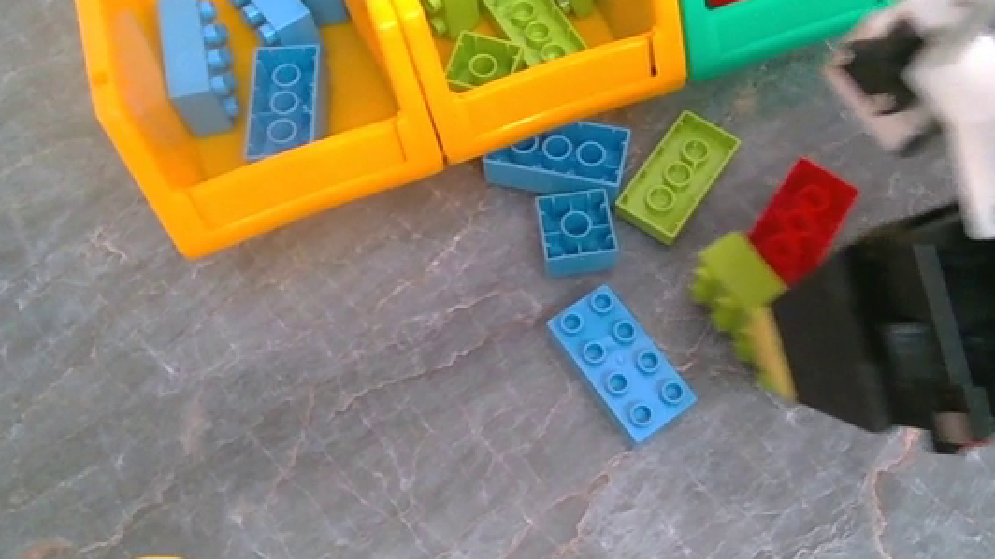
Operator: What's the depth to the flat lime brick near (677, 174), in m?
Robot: 0.351 meters.
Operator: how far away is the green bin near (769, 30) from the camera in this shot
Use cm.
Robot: 34.6 centimeters.
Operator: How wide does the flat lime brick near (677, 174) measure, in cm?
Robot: 3.2 centimeters.
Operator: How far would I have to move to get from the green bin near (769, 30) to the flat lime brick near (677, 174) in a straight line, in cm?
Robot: 8.0 centimeters.
